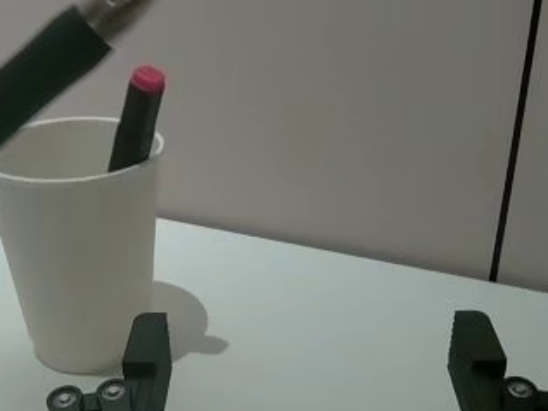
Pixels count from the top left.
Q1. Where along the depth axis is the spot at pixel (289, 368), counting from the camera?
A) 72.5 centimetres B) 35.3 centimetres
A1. B

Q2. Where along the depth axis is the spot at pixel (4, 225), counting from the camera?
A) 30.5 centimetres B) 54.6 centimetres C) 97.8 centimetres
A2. A

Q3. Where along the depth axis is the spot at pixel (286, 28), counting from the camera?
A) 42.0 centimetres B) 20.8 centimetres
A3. A

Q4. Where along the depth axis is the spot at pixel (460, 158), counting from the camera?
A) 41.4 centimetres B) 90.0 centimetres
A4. A

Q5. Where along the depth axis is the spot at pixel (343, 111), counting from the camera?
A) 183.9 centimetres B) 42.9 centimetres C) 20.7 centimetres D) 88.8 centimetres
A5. B

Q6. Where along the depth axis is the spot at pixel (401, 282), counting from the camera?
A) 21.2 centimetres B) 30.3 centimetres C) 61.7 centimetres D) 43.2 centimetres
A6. D

